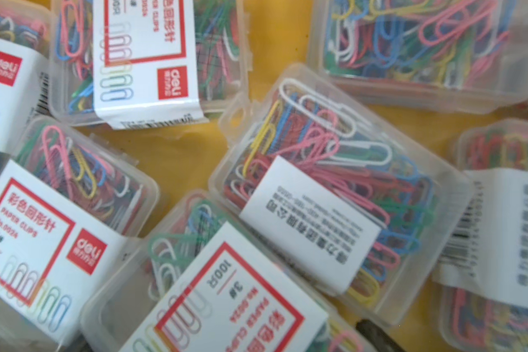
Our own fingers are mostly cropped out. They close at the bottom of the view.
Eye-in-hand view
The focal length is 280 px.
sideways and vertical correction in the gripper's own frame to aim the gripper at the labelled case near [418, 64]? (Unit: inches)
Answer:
right 2.3 and up 3.0
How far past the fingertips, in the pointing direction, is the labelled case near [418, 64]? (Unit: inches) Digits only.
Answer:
1.4
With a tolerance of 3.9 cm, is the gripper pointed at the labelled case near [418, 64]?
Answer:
no
